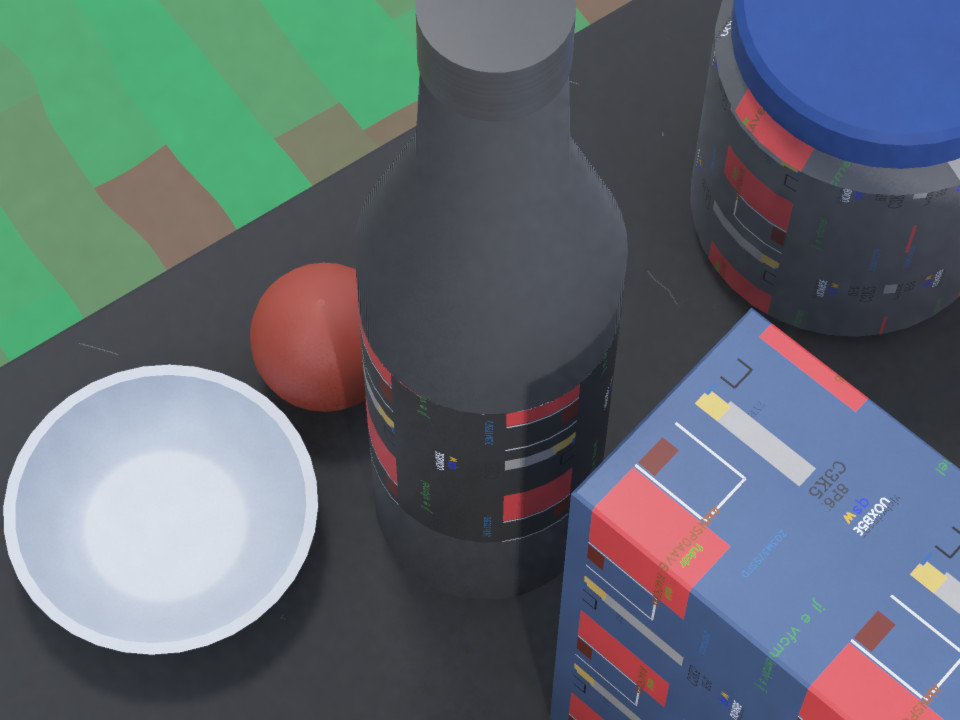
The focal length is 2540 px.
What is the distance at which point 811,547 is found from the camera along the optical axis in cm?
51.5

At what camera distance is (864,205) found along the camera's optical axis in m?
0.631

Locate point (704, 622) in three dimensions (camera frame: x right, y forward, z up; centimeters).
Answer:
(4.6, 51.9, -5.4)

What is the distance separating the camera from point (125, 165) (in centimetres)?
173.9

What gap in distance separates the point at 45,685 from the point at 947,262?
260mm

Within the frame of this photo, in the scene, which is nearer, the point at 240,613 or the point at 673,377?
the point at 240,613

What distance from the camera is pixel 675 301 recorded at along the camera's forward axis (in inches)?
27.80

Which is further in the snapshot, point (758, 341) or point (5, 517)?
point (5, 517)

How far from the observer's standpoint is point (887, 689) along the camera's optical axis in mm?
502

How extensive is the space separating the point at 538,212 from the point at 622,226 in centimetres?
4.4

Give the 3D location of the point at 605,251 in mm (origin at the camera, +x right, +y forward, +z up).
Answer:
(27, 542, 23)

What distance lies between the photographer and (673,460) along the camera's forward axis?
52.4 centimetres

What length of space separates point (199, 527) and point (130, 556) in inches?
0.77

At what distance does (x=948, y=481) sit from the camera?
52.2 cm

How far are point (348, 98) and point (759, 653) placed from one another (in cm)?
128.7

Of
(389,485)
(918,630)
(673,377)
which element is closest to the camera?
(918,630)

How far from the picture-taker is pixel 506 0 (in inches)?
18.63

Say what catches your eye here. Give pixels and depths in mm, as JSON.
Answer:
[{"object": "bottle", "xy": [488, 304], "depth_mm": 530}]
